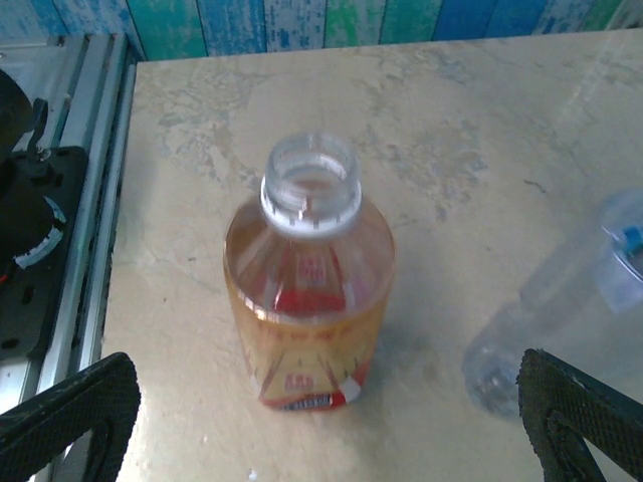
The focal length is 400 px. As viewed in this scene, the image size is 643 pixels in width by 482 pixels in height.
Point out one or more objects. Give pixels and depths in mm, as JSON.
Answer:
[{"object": "metal rail", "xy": [95, 201], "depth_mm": 337}, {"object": "amber bottle", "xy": [309, 301], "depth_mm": 128}]

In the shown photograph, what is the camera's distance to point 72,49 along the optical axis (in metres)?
0.46

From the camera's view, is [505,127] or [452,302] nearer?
[452,302]

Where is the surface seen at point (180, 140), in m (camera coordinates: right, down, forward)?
(-0.137, -0.096, 0.382)

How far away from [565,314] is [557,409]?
0.10m

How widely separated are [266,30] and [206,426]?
48.2 centimetres

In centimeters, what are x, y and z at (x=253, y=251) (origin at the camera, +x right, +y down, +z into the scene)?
(-2.2, 0.4, 12.9)

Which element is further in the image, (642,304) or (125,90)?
(125,90)

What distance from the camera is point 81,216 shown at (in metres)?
0.32

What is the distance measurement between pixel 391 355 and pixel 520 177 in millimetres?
221

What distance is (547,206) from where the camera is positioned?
34.8 cm

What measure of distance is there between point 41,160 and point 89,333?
176mm

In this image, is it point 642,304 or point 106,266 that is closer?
point 642,304

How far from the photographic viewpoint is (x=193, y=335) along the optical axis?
0.27 metres

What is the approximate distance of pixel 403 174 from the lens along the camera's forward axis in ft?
1.20

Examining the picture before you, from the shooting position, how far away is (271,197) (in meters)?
0.11

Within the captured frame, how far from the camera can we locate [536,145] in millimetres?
395

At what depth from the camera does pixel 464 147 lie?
0.39 metres
